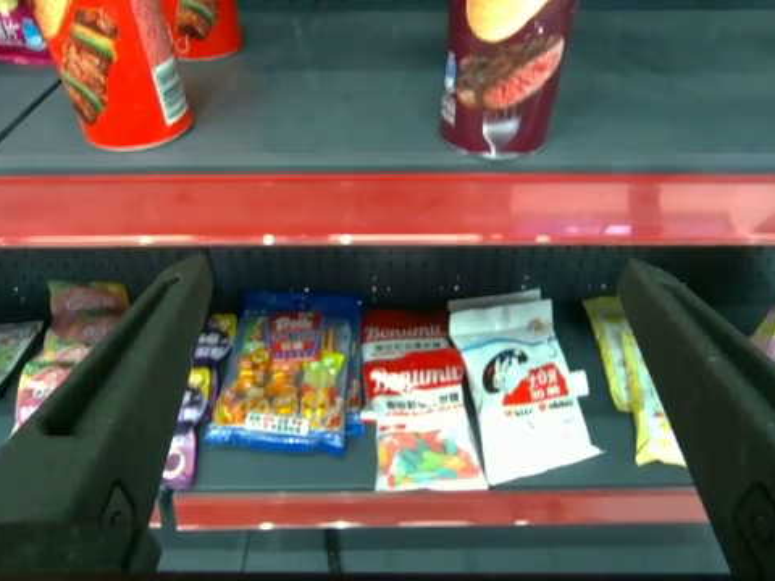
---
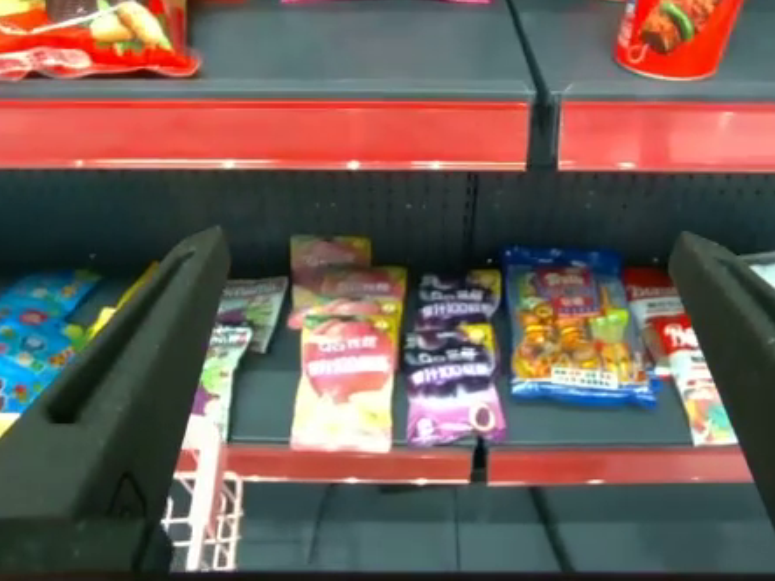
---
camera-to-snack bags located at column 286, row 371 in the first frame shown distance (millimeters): 664
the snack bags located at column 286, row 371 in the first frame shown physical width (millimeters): 165
